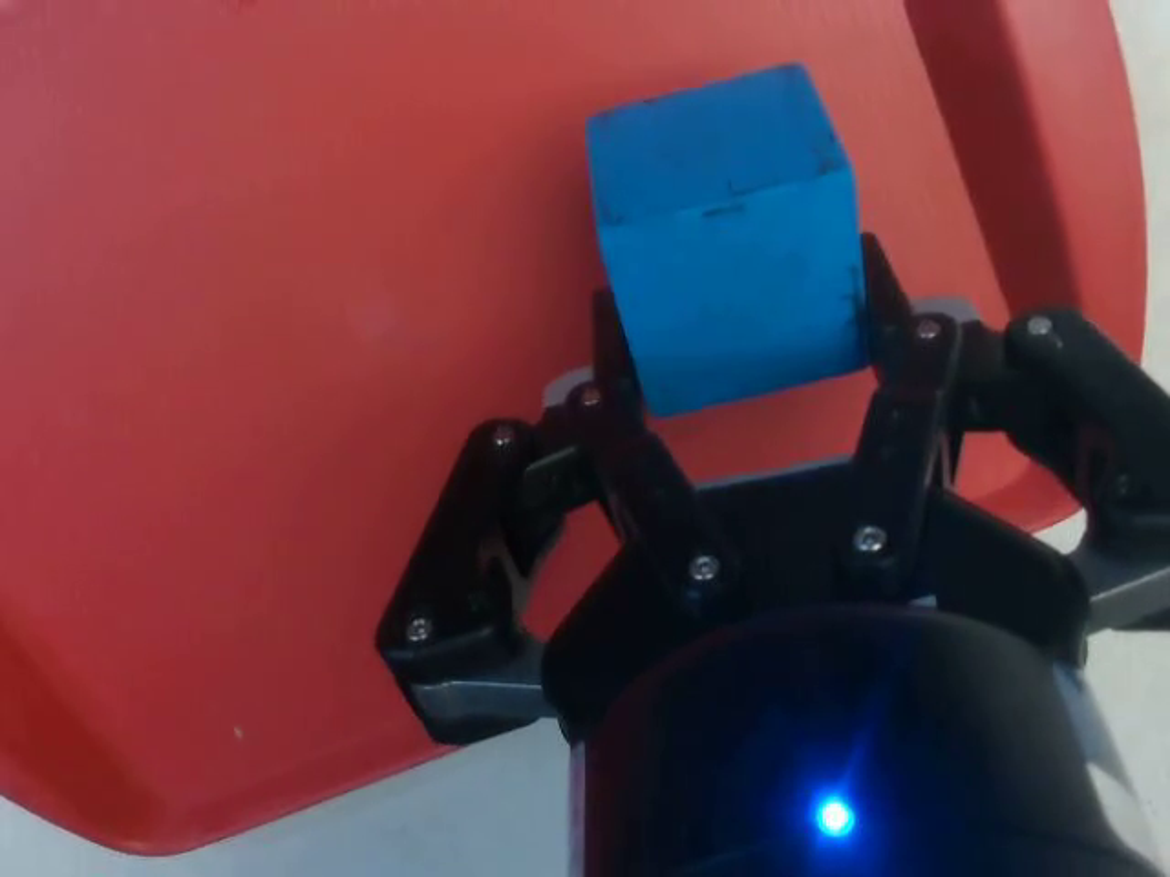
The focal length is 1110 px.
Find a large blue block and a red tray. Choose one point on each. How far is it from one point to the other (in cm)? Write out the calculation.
Large blue block: pixel (704, 329), depth ≈ 20.5 cm
Red tray: pixel (298, 254), depth ≈ 31.3 cm
Gap in the image plane ≈ 10.8 cm
Depth gap = 31.3 - 20.5 = 10.8 cm
Straight-line distance = sqrt(gap in the image plane^2 + depth gap^2) = sqrt(10.8^2 + 10.8^2) = 15.3 cm
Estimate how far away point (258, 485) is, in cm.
34.4
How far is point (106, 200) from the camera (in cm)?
30.9
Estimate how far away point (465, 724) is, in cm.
16.5
